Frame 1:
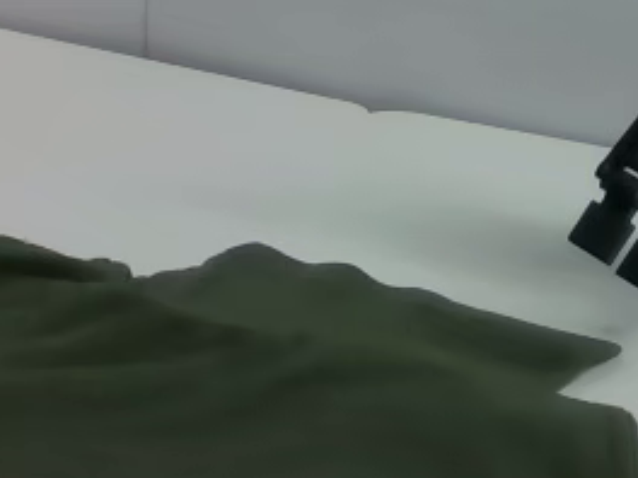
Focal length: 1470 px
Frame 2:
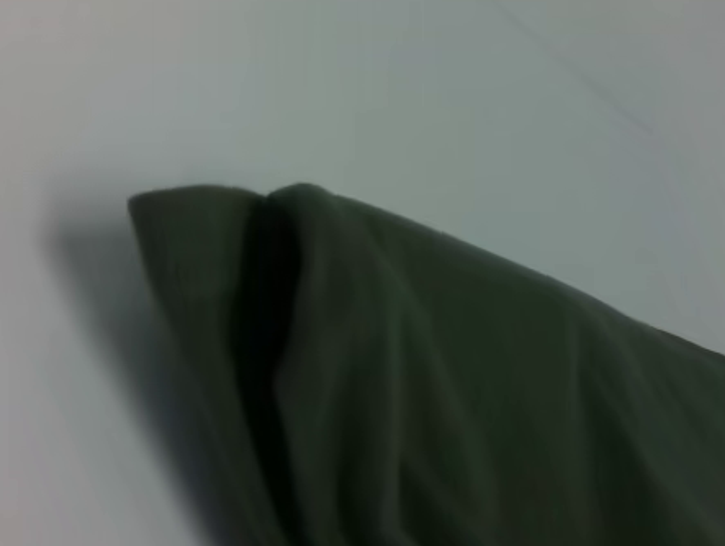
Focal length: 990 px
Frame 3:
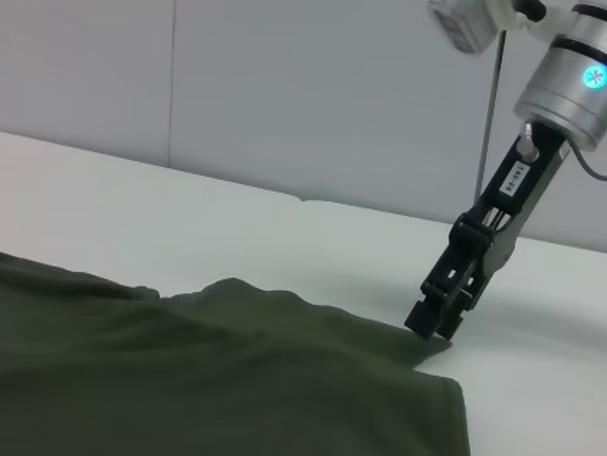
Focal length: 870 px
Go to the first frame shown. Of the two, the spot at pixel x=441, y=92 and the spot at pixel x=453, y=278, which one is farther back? the spot at pixel x=441, y=92
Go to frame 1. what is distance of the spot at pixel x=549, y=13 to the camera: 90.2 cm
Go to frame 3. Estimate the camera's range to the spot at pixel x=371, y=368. 52.0 cm
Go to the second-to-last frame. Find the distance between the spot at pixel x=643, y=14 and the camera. 57.4 cm
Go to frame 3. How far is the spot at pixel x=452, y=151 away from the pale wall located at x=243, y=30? 26.3 cm
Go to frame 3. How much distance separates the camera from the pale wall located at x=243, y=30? 96.0 cm
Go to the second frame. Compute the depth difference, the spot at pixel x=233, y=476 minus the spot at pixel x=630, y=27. -35.5 cm
